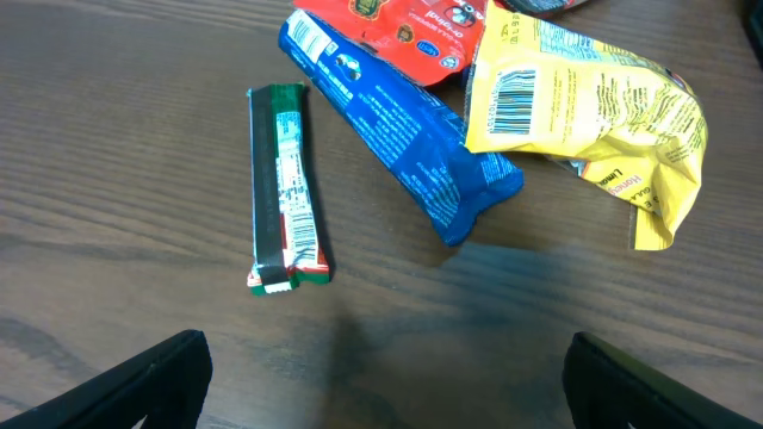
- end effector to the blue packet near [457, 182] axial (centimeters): 10.3
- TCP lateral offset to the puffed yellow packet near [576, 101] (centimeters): 9.0 right
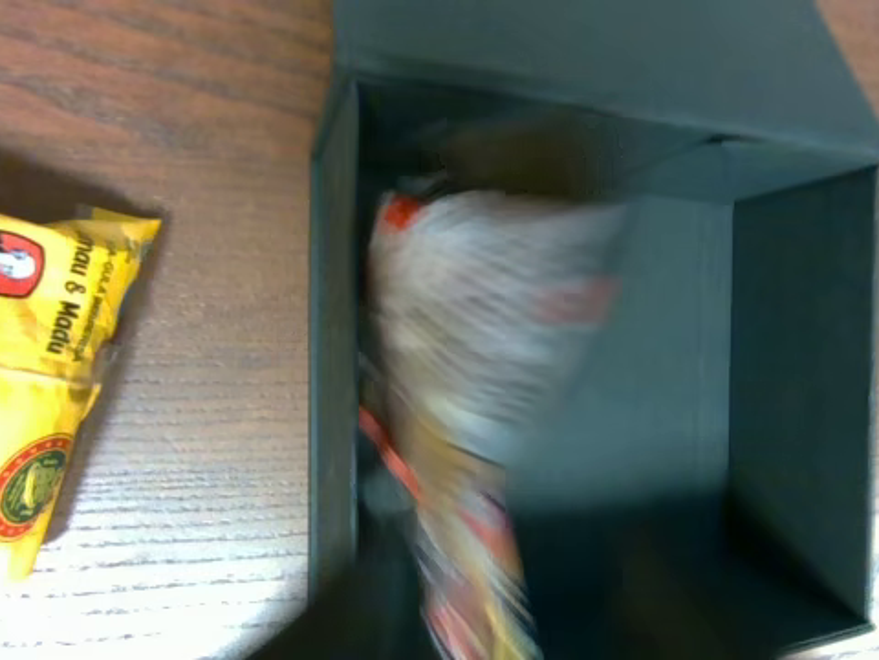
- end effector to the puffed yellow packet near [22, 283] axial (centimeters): 7.4
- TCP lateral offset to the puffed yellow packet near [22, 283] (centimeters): 12.7 left
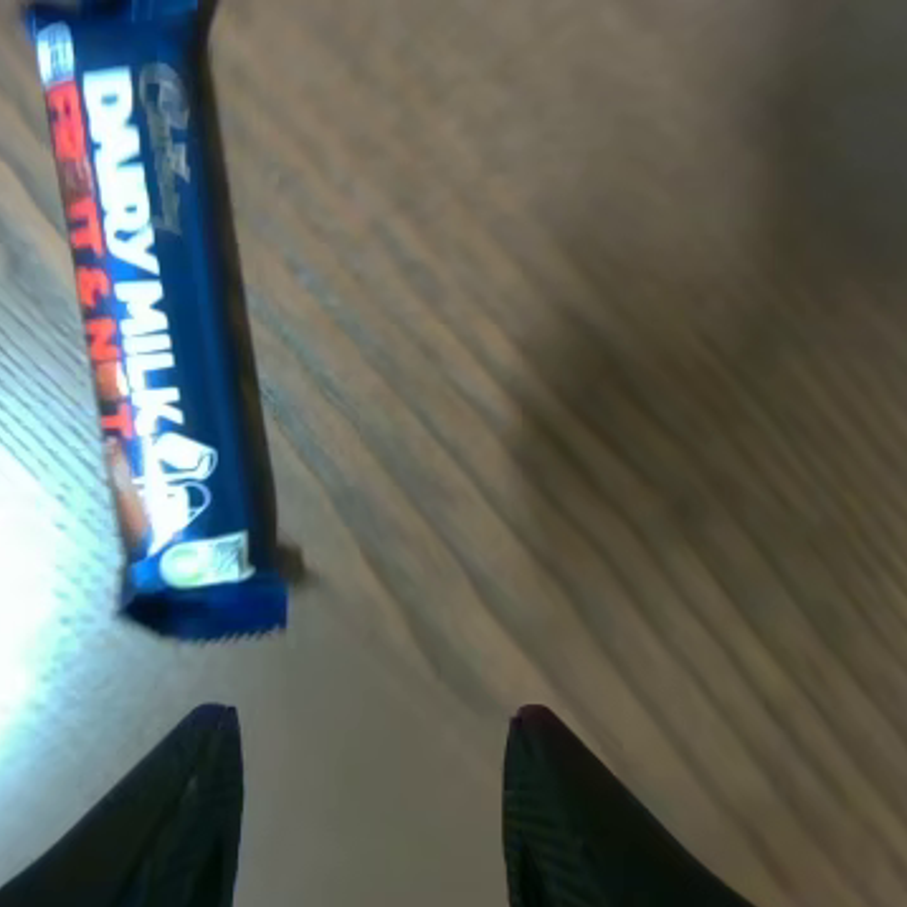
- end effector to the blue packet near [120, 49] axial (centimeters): 12.0
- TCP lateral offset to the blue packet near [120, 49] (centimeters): 5.1 left
